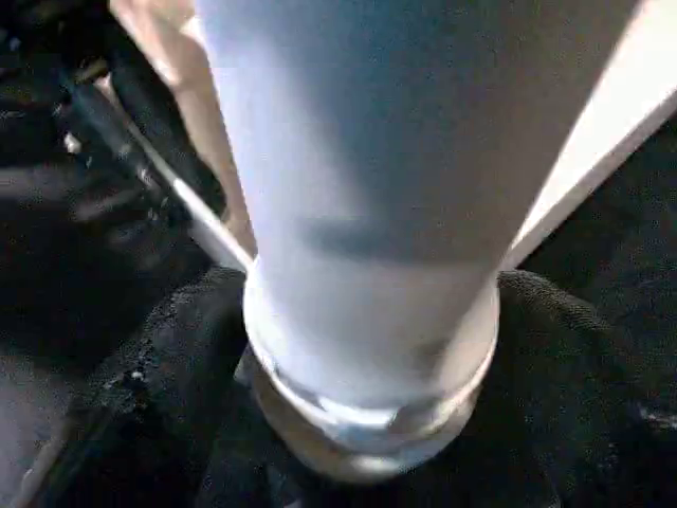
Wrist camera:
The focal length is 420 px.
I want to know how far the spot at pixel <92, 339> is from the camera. 130 mm.
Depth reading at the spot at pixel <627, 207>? 177 mm.
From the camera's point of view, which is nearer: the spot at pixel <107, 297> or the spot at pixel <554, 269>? The spot at pixel <107, 297>.
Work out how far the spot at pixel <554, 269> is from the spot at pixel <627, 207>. 50 mm.
